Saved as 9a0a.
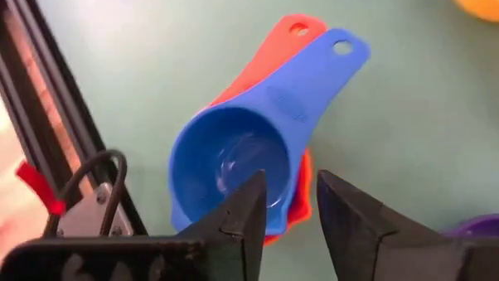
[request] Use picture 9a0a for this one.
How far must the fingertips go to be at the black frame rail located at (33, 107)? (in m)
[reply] 0.296
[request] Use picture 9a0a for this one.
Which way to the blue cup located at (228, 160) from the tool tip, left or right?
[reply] left
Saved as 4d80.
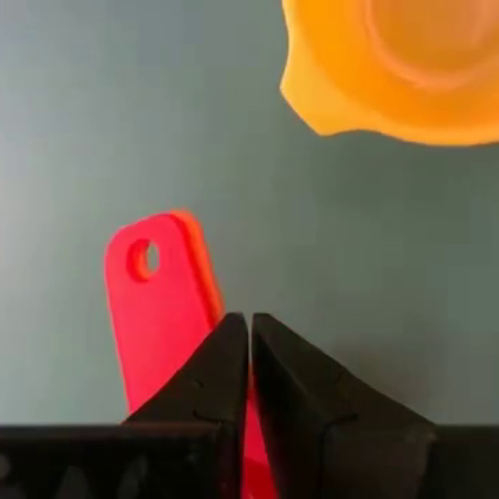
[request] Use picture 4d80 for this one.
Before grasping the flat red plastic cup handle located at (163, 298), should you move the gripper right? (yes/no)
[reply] No.
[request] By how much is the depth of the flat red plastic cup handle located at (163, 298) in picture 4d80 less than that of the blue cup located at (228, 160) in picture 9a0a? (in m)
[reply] 0.050
